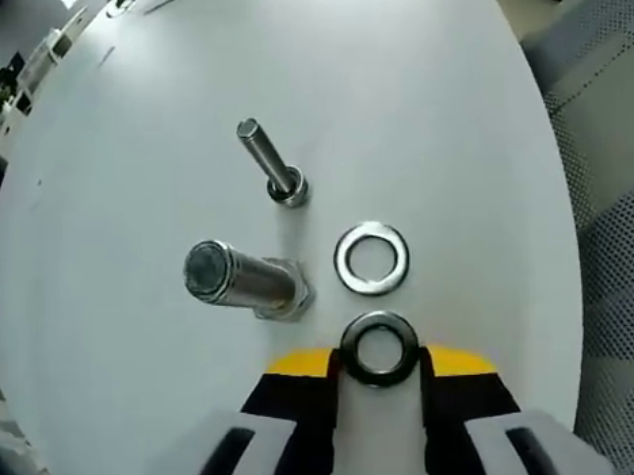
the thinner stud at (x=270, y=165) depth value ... 11.7 cm.
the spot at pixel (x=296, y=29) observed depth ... 20.1 cm.
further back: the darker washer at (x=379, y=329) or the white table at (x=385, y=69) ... The white table.
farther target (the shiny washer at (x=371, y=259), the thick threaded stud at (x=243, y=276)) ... The shiny washer.
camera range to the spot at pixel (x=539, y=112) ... 13.5 cm.
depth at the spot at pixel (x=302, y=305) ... 13.9 cm.
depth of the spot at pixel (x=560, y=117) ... 14.5 cm.
